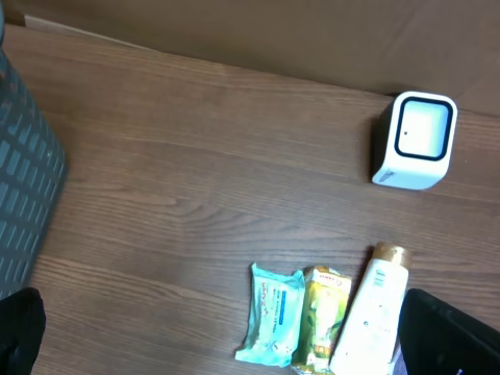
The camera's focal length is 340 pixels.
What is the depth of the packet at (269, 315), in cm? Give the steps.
Real size ≈ 6.5 cm
Edges: (250, 312), (299, 320)
Size in the image = √((299 − 250)² + (320 − 312)²) = 50 px
Distance = focal length × real size ÷ size in the image = 340 × 6.5 ÷ 50 = 44.2 cm
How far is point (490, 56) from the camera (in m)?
0.461
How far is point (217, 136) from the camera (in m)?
0.547
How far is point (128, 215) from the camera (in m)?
0.508
